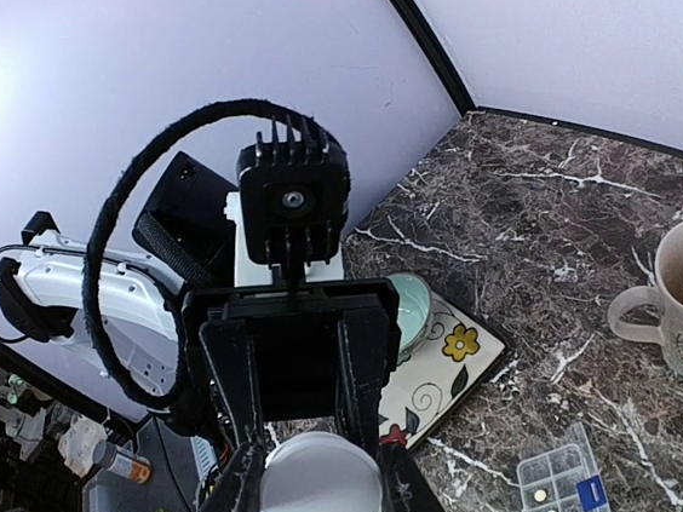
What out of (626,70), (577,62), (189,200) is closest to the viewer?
(189,200)

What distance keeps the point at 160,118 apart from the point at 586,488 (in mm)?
719

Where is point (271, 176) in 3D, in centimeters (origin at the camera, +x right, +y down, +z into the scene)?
(-2.2, -2.5, 12.9)

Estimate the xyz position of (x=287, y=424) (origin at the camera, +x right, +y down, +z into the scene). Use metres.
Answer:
(-0.077, 0.245, 0.568)

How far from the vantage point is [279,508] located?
77 millimetres

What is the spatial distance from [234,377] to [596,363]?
1.271 feet

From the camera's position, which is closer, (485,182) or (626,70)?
(626,70)

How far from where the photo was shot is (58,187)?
562 mm

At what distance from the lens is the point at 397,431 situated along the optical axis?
45.4 cm

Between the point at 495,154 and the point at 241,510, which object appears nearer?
the point at 241,510

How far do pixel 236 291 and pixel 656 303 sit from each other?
1.011ft

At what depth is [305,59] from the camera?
677 millimetres

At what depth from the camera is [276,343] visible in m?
0.175

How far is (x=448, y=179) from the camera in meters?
0.706

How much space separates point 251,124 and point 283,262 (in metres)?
0.583

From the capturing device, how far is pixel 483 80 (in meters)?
0.741

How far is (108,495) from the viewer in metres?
0.679

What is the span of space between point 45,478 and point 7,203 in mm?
2879

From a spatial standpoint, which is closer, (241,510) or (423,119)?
(241,510)

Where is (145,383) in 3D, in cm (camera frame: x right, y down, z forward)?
(-24.9, 16.4, 47.4)

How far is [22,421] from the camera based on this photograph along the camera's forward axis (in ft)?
3.329

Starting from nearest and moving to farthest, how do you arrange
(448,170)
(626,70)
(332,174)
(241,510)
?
1. (241,510)
2. (332,174)
3. (626,70)
4. (448,170)

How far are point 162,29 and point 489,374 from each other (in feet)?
2.228
